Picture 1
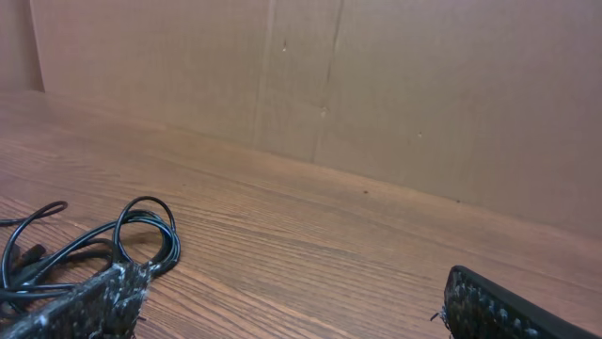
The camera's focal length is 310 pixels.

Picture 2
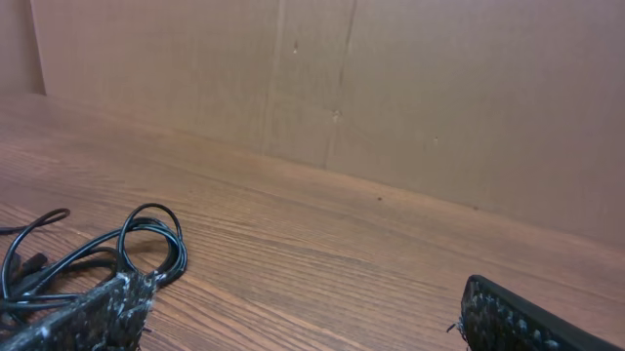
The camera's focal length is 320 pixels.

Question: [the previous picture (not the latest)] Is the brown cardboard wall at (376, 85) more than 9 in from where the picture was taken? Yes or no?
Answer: yes

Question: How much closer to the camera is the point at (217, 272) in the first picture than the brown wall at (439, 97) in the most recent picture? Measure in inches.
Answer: 8.2

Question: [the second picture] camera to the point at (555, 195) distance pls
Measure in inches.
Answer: 21.3

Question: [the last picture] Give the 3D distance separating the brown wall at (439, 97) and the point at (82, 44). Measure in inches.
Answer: 33.0

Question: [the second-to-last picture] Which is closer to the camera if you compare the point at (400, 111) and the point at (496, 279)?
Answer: point at (496, 279)

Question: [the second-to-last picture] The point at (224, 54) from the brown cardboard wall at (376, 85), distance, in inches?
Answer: 12.9

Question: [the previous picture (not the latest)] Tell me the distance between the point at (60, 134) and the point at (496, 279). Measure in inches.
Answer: 32.1

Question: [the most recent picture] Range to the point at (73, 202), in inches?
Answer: 17.2

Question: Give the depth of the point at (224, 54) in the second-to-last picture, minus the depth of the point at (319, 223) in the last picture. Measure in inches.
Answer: 7.2

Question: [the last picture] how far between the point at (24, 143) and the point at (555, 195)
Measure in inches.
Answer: 37.6

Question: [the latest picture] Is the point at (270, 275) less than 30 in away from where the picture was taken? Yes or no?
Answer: yes

